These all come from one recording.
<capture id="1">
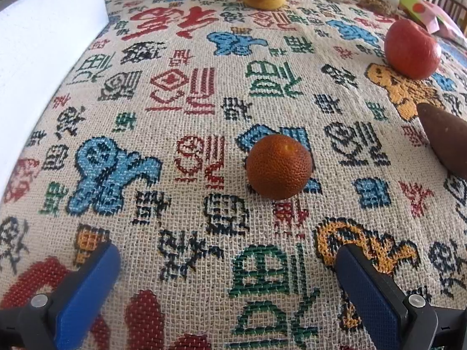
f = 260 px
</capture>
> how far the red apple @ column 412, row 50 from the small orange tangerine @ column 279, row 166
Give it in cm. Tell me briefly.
They're about 20.4cm apart.
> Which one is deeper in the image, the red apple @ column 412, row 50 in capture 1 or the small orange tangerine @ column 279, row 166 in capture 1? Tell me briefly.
The farther one is the red apple.
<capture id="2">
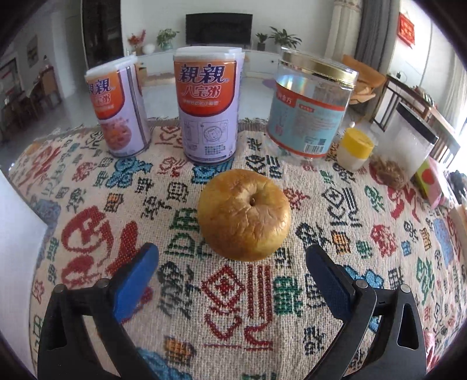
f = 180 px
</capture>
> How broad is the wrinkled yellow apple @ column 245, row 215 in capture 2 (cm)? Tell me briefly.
Just about 6.0cm.
